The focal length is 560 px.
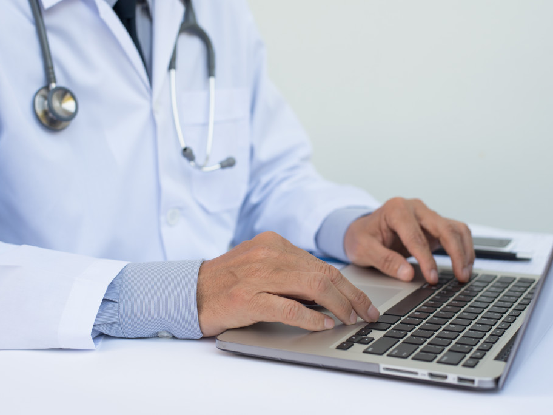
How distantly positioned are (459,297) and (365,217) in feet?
0.99

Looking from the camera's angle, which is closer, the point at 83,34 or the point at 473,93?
the point at 83,34

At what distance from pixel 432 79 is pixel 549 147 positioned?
0.45 metres

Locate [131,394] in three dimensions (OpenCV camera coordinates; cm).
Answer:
(-13, 17, 51)

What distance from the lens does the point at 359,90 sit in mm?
2050

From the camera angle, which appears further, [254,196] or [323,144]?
[323,144]

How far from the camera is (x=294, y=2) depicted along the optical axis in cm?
208

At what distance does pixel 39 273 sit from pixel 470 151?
1.63 m

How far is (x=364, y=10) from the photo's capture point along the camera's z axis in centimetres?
200

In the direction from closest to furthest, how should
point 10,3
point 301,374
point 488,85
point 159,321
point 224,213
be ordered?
point 301,374, point 159,321, point 10,3, point 224,213, point 488,85

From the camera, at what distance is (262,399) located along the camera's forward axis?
494mm

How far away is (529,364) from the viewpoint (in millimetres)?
558

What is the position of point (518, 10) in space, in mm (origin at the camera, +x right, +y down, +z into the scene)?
(776, -632, 1808)

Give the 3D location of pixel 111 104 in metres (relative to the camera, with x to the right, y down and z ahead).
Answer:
(-0.29, -0.18, 0.96)

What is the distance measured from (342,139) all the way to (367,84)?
220mm

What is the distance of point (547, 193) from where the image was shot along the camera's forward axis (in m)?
1.88

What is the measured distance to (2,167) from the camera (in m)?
0.83

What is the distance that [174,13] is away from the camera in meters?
1.08

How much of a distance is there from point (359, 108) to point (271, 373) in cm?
163

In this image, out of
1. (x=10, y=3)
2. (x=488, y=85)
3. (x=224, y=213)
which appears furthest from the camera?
(x=488, y=85)

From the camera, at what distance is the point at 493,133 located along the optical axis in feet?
6.25

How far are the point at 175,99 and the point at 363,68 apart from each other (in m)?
1.15
